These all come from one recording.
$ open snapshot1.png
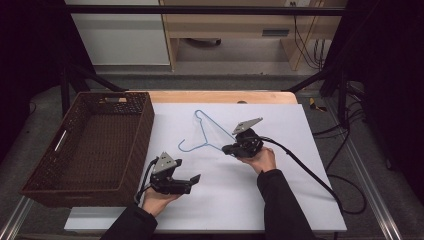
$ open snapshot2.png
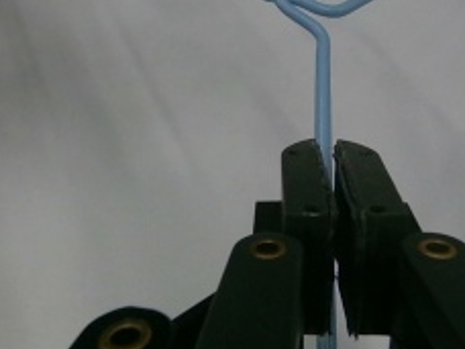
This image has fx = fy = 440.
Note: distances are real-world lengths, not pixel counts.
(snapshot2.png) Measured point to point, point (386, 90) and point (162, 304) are 129 millimetres apart.
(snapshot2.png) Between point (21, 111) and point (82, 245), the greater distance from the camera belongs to point (21, 111).
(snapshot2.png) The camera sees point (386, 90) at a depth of 190 millimetres.
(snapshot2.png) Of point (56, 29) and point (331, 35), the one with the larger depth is point (56, 29).
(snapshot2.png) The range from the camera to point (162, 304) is 174 millimetres.
